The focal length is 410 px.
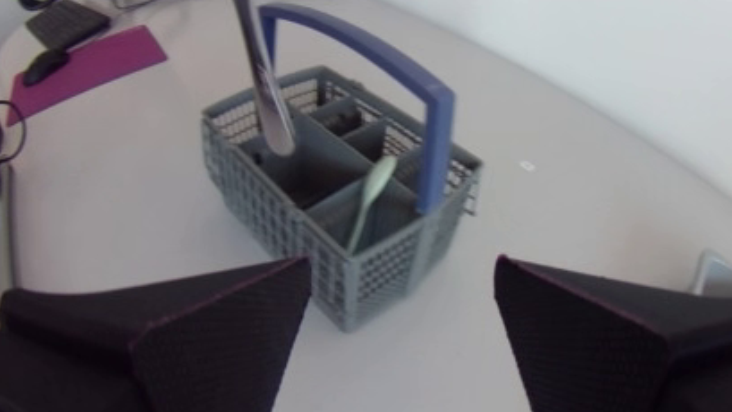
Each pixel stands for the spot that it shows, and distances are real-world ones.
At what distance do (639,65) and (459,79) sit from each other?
32.8 cm

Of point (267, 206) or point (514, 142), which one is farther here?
point (514, 142)

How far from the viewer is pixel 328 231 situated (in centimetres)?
30.8

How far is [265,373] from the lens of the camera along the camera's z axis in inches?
3.32

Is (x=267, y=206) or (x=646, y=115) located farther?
(x=646, y=115)

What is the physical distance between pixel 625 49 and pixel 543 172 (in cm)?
30.7

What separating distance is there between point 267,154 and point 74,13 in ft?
3.184

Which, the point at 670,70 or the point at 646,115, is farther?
the point at 646,115

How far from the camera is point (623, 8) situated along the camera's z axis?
20.61 inches

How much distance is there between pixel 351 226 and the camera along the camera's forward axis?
320mm

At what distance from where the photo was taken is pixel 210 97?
58.1 centimetres

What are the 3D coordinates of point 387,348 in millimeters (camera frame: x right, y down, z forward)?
(16, 122, 333)

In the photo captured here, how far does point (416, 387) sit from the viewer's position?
308 millimetres

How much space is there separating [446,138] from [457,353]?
0.193 m

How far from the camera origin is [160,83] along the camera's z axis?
24.01 inches

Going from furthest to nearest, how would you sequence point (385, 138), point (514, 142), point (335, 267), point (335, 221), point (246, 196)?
point (514, 142), point (385, 138), point (246, 196), point (335, 221), point (335, 267)

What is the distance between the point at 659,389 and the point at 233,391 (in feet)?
0.234

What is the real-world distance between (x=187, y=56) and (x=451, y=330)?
65.6 centimetres

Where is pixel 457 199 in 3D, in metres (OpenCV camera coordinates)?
(0.070, -0.004, 0.310)

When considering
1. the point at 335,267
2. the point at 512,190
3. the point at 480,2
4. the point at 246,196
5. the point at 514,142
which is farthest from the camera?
the point at 480,2

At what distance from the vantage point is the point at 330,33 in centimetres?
26.4

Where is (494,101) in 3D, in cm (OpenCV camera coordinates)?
(21.0, -17.0, 62.7)

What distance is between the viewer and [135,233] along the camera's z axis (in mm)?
393
